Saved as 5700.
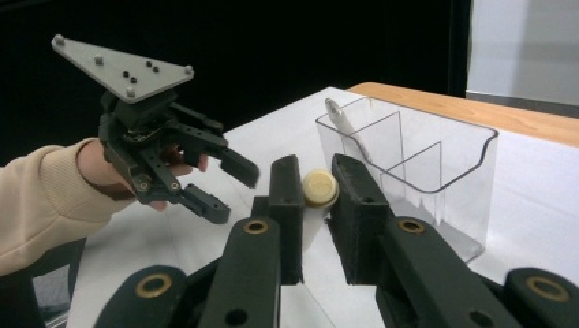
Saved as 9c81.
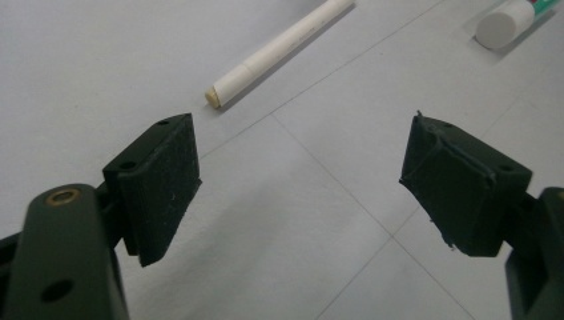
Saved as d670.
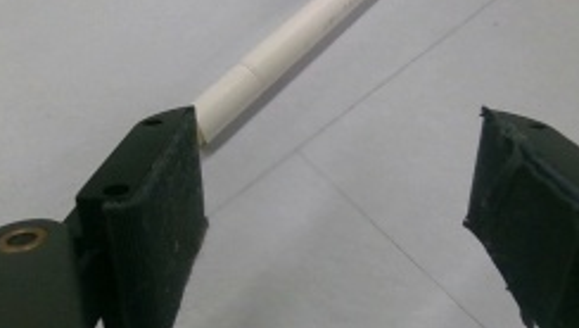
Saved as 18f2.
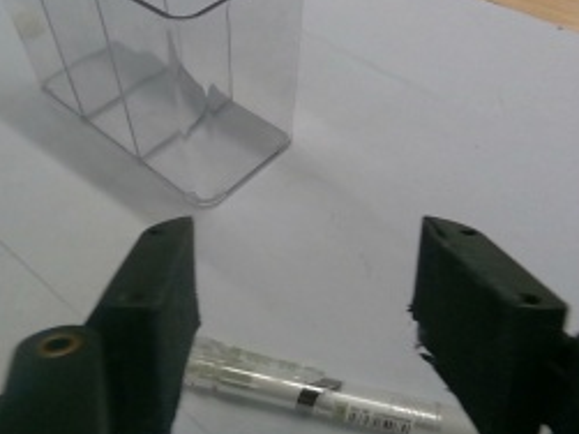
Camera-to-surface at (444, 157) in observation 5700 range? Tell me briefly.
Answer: I'd say 0.225 m.
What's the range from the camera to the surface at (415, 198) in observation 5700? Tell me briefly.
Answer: Approximately 0.180 m.
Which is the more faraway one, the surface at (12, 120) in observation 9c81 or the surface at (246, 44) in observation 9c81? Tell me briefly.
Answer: My answer is the surface at (246, 44) in observation 9c81.
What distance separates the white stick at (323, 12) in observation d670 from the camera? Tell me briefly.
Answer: That's 0.185 m.
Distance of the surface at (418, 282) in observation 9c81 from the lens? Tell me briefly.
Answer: Around 0.133 m.
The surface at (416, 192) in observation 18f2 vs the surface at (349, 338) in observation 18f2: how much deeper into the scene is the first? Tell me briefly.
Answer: Just about 0.044 m.
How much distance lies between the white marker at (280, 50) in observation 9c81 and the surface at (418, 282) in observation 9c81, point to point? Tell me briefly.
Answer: Roughly 0.149 m in a straight line.
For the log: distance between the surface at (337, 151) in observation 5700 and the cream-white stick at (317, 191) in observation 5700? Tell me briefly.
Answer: 0.162 m or so.
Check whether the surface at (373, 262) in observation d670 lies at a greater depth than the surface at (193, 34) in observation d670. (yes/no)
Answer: No.
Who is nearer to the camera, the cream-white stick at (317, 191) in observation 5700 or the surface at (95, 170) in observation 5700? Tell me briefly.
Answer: That's the cream-white stick at (317, 191) in observation 5700.
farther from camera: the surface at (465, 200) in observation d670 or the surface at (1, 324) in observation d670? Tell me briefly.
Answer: My answer is the surface at (465, 200) in observation d670.
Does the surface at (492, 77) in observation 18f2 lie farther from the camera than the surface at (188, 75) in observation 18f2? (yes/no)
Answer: Yes.
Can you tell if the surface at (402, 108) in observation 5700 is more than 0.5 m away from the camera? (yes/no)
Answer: No.
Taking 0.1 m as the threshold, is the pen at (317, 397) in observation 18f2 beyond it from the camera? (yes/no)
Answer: Yes.
